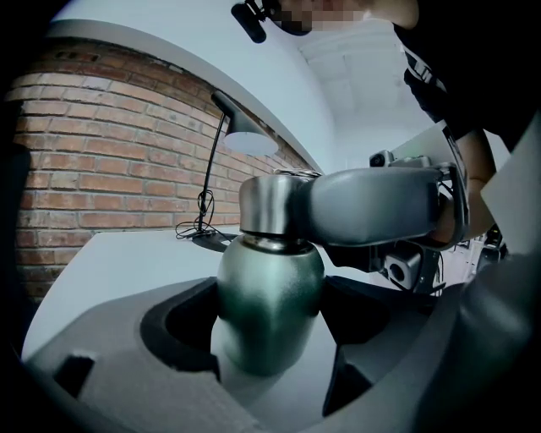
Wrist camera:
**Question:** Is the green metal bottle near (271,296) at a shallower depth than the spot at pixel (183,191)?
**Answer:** Yes.

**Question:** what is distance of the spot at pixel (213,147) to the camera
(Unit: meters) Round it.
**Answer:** Roughly 0.34 m.

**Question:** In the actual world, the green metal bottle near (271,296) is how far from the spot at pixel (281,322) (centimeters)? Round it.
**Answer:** Roughly 2 cm.

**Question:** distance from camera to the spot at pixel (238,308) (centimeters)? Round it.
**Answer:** Roughly 7 cm.

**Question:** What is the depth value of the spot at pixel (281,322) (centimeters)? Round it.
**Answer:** Roughly 7 cm.

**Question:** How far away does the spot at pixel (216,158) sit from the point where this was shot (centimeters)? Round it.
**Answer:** Roughly 57 cm.

